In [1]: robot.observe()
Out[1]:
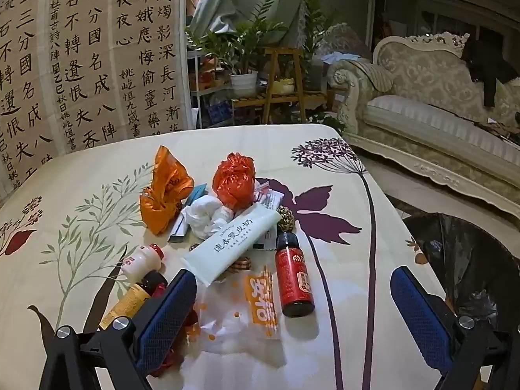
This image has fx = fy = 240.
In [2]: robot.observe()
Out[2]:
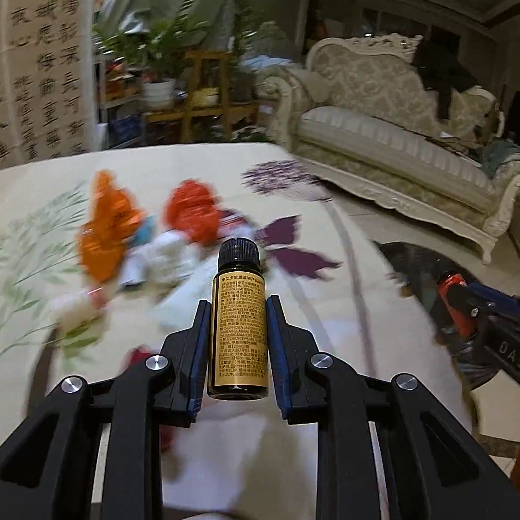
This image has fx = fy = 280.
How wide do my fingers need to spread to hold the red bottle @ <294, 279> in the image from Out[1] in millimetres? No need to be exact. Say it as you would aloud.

twenty-three millimetres

